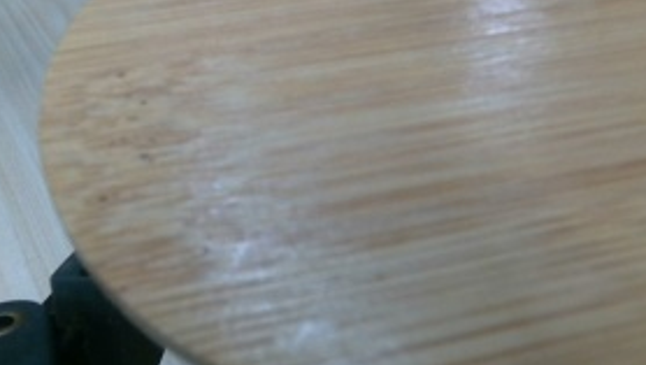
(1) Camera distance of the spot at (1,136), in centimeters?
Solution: 19.1 cm
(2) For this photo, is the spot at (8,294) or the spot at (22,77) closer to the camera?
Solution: The spot at (8,294)
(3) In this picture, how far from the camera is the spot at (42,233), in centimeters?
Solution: 16.6 cm
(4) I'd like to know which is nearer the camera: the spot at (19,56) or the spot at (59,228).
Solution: The spot at (59,228)
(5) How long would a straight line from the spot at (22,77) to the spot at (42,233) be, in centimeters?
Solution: 8.3 cm
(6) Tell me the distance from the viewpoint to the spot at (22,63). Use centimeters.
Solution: 21.4 cm
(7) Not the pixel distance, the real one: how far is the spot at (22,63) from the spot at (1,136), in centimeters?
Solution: 4.2 cm
